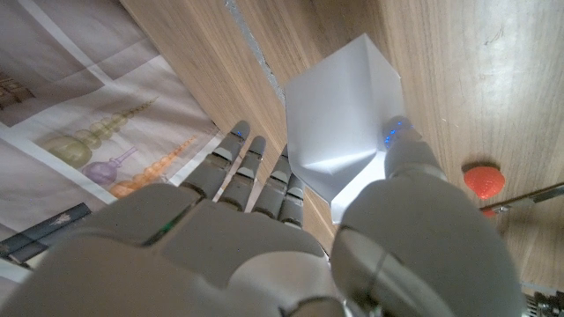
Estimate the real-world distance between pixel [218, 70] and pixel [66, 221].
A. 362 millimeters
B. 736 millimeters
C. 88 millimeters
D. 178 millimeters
A
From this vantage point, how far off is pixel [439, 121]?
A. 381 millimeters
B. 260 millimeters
B
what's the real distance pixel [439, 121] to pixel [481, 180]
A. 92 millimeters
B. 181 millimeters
A
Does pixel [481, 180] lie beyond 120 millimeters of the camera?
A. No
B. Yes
B
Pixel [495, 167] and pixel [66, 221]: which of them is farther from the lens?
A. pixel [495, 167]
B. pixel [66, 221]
B
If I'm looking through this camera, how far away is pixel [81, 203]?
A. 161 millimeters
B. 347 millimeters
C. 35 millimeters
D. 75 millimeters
B
